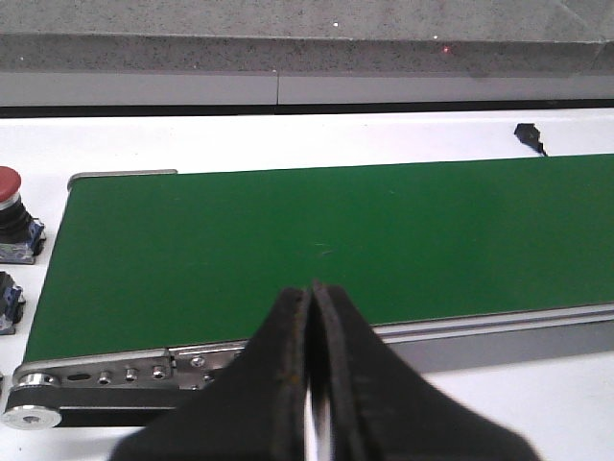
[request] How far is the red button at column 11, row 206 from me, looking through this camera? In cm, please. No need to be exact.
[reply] The camera's distance to the red button at column 11, row 206 comes out to 35 centimetres.
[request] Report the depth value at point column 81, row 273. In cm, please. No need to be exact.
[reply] The range from the camera to point column 81, row 273 is 30 centimetres.
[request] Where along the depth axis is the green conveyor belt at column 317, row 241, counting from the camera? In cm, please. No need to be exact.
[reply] The green conveyor belt at column 317, row 241 appears at a camera distance of 34 centimetres.
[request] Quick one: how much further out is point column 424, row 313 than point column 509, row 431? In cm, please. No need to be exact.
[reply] Relative to point column 509, row 431, point column 424, row 313 is further back by 24 centimetres.
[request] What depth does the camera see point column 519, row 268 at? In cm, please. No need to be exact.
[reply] The camera's distance to point column 519, row 268 comes out to 33 centimetres.
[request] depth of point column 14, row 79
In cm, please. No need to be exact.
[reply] The picture puts point column 14, row 79 at a depth of 49 centimetres.
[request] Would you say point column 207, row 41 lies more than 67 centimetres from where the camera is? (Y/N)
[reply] N.
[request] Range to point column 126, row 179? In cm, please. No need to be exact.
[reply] Looking through the camera, point column 126, row 179 is about 36 centimetres away.
